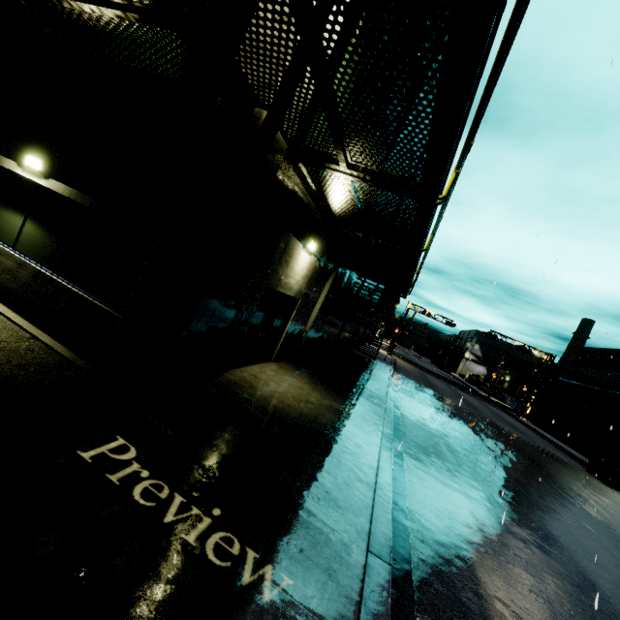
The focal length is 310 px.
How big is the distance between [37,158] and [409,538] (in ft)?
31.8

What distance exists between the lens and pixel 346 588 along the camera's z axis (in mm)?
3244

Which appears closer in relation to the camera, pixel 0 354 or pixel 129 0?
pixel 129 0

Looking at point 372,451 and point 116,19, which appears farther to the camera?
point 372,451

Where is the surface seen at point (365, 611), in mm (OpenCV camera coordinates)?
(549, 2974, 3055)

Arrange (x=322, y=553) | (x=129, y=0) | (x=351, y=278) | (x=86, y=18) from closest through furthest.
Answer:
1. (x=322, y=553)
2. (x=129, y=0)
3. (x=86, y=18)
4. (x=351, y=278)

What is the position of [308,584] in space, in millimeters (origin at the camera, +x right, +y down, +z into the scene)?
(-14, 2739, 3092)

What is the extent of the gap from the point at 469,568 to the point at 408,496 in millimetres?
1540

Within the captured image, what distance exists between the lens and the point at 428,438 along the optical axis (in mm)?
11398

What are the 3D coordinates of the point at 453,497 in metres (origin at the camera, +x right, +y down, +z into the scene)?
(3.41, 4.44, 7.34)

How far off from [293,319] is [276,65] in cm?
773

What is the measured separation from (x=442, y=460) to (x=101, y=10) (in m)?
12.3

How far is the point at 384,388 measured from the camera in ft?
51.1

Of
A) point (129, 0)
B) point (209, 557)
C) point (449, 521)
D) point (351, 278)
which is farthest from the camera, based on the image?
point (351, 278)

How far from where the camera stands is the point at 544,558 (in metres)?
6.43

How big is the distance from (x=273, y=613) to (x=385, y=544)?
80.3 inches

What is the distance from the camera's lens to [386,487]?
568 cm

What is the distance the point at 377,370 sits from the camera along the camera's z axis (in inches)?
837

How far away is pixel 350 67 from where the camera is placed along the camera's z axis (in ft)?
10.9

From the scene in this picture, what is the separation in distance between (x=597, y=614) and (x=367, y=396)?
7.66 m

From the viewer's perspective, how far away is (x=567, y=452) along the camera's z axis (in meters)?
25.8

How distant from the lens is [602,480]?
2012 centimetres

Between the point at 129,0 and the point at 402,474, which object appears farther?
the point at 402,474
